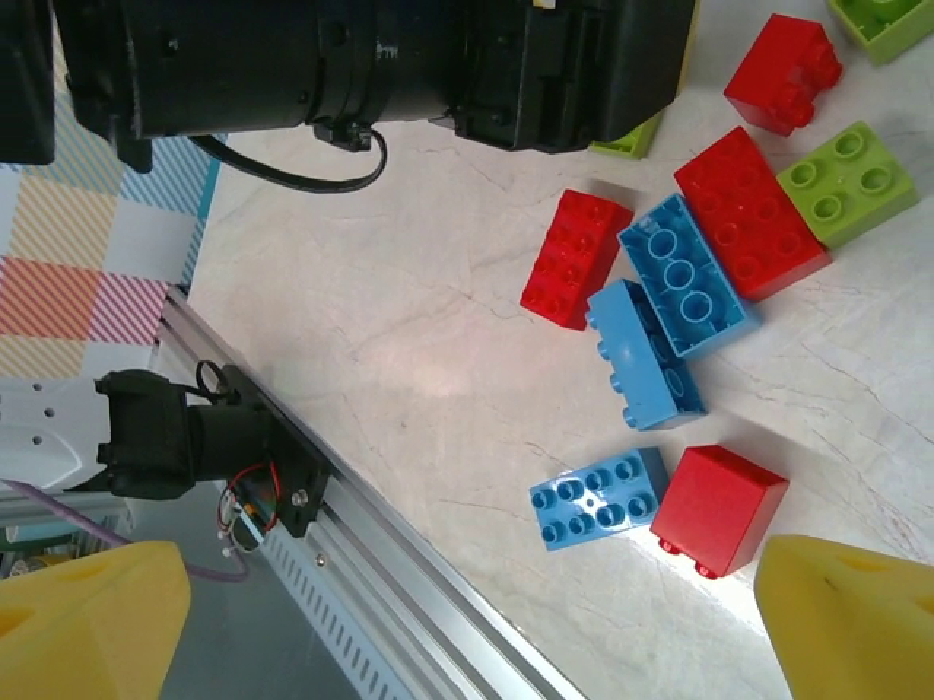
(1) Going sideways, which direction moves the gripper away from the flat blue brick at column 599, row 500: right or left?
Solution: Left.
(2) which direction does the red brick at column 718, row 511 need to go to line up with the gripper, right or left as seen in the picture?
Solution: Left.
